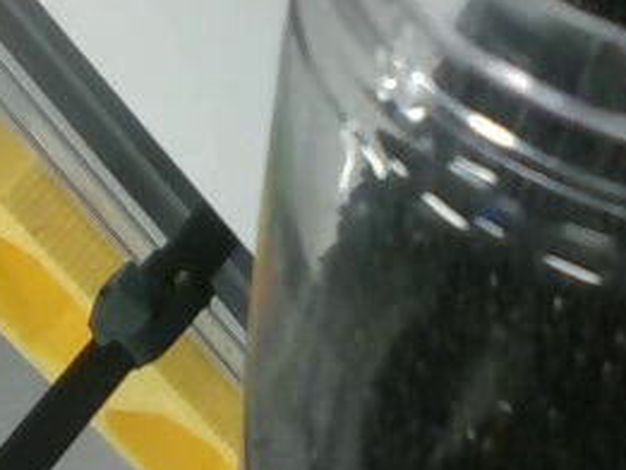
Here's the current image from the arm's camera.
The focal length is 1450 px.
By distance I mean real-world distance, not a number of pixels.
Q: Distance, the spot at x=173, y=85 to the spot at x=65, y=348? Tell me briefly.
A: Close to 35.4 cm.
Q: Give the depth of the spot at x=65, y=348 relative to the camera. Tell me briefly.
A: 81.6 cm from the camera.
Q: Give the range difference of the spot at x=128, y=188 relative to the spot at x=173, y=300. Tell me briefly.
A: The gap is 10.0 cm.
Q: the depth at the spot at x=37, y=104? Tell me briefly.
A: The spot at x=37, y=104 sits about 66.2 cm away.
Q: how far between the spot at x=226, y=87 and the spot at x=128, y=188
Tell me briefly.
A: approx 20.9 cm
